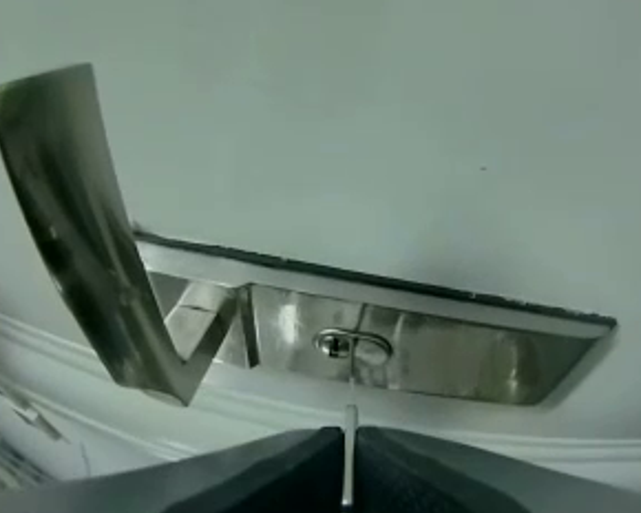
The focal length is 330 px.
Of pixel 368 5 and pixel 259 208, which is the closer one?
pixel 368 5

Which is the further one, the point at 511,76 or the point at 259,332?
the point at 259,332

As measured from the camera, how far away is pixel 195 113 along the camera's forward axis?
0.389 ft

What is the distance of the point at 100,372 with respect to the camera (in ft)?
0.858

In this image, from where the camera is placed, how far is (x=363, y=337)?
0.151 metres

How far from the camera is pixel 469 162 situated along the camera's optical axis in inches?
4.15

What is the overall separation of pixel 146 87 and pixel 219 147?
0.123 ft

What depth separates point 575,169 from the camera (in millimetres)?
95

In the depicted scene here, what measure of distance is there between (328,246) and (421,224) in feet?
0.129

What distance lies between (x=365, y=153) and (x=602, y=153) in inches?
3.28

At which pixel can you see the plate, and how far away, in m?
[467,359], 0.146 m

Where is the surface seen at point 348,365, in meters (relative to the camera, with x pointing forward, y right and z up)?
(0.165, 0.014, -0.056)

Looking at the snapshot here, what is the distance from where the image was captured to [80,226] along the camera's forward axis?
3.03 inches

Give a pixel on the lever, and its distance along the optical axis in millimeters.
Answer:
[80,235], 78 millimeters

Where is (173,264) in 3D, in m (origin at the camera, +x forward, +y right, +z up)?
(0.151, -0.068, -0.003)

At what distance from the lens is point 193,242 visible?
154 millimetres

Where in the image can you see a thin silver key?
(350, 465)

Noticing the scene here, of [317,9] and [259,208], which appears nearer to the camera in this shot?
[317,9]

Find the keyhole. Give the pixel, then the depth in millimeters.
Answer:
(356,354), 159 millimeters

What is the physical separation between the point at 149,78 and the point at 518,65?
128 mm

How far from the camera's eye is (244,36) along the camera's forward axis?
9.9 cm
